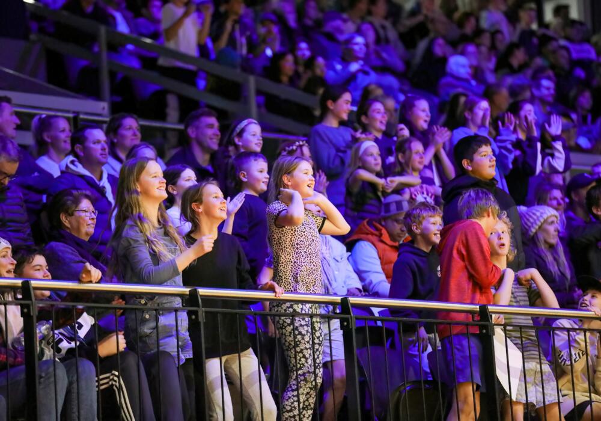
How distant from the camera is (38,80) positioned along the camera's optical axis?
65.5ft

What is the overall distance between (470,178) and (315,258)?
7.55 feet

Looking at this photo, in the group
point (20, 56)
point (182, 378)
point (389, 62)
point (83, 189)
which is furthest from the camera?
point (389, 62)

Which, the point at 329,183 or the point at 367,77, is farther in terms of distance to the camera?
the point at 367,77

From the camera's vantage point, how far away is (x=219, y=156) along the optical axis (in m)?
16.5

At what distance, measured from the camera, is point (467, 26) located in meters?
30.3

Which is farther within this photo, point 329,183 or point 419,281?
point 329,183

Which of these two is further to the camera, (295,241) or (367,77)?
(367,77)

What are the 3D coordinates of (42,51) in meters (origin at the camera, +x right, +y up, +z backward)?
(-2.50, 1.54, -21.66)

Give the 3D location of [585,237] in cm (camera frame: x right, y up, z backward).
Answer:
(231, -22, -1805)

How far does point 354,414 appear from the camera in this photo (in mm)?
11906

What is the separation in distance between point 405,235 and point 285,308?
396 centimetres

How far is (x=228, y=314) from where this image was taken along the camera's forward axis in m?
12.5

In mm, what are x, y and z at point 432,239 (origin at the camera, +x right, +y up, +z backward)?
(893, -197, -15078)

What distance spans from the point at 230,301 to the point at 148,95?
8837mm

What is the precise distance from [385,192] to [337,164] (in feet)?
2.40

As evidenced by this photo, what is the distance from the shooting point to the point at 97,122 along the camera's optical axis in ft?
61.4

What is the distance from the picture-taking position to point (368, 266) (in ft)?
51.8

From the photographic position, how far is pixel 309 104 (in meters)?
22.2

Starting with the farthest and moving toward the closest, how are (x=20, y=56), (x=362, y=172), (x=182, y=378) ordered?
1. (x=20, y=56)
2. (x=362, y=172)
3. (x=182, y=378)

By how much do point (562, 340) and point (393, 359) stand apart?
1.70 m

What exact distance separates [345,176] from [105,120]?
2375 millimetres

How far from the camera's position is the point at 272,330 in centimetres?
1398
